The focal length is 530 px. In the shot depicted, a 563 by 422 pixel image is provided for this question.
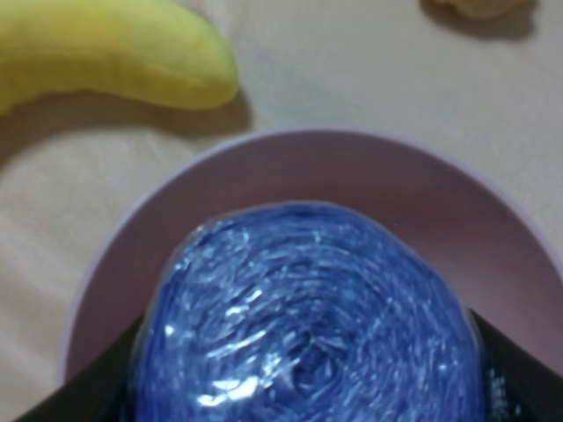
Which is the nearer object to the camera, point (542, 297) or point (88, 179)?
point (542, 297)

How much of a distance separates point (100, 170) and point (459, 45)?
0.601 feet

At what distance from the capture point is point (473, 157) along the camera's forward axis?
24.7 cm

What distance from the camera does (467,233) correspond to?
17.7 cm

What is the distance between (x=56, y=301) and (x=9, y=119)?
0.092 m

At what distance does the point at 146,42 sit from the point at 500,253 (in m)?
0.160

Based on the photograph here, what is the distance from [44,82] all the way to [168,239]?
4.50 inches

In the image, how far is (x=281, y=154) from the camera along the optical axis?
0.172 metres

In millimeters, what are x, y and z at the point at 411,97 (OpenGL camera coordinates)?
(61, 55, -258)

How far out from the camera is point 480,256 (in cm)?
17.7

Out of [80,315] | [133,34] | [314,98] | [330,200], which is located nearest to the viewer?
[80,315]

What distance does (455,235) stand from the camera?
0.182m

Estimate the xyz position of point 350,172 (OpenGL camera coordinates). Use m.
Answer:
(0.023, 0.013, -0.181)

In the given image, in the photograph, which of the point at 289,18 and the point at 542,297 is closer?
the point at 542,297

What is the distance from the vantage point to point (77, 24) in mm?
223

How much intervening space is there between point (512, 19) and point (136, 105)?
0.631ft

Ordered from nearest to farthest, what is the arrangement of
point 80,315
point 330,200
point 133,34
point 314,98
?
point 80,315
point 330,200
point 133,34
point 314,98

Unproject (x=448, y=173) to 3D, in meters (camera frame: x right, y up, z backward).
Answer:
(0.051, 0.012, -0.168)

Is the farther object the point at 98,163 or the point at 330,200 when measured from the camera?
the point at 98,163

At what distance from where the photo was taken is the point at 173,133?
0.820ft

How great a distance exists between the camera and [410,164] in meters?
0.172

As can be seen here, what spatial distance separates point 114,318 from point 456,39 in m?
0.209

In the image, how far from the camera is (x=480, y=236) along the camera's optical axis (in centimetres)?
17.4
